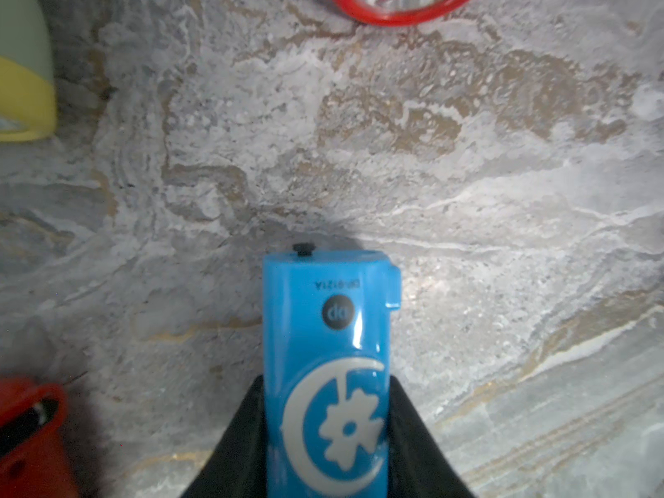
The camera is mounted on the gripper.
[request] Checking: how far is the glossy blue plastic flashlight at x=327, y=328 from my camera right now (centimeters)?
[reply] 6.6 cm
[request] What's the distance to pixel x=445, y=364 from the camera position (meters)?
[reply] 0.111 m
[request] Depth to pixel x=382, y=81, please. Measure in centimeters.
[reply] 9.0 cm
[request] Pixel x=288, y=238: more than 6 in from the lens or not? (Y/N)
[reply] N
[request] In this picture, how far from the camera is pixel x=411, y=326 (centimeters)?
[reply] 10.6 cm
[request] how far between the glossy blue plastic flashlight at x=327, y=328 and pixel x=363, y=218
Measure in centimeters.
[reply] 4.3 cm
